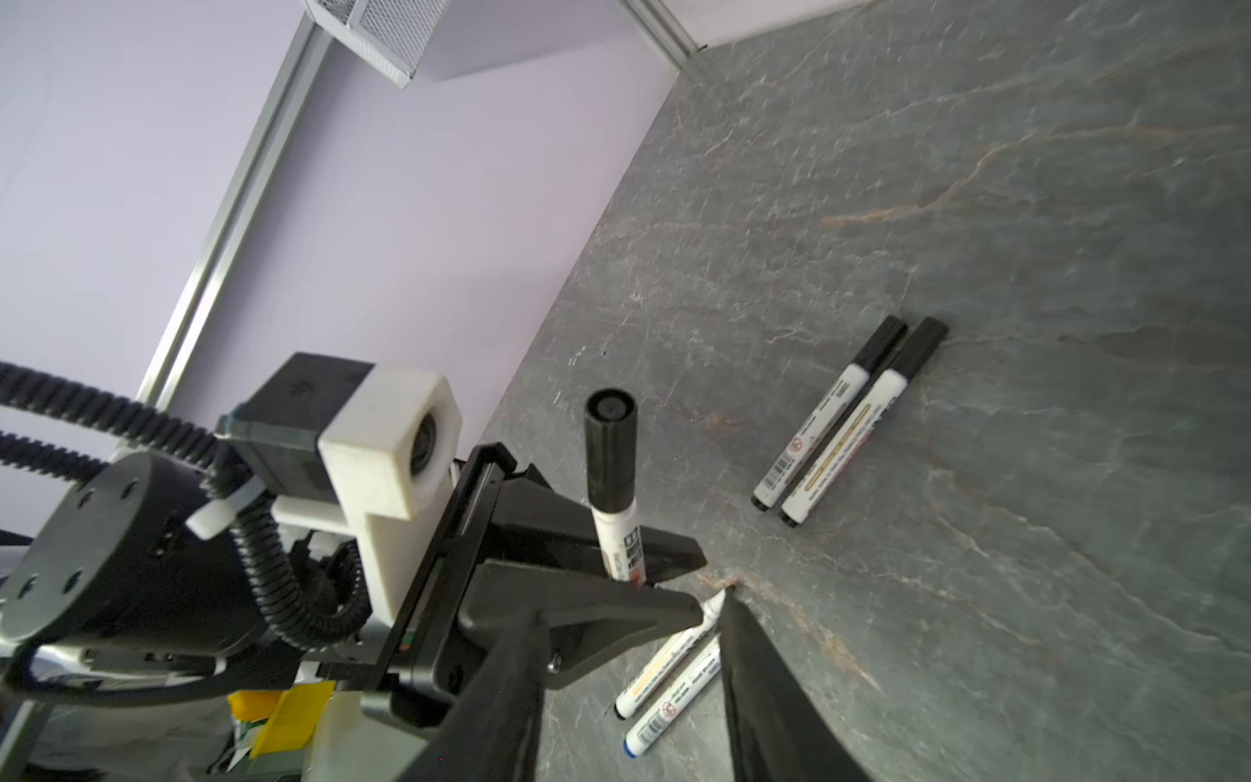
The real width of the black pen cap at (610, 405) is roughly 1.2 centimeters.
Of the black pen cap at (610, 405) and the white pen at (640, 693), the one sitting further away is the white pen.
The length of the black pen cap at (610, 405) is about 3.4 centimeters.
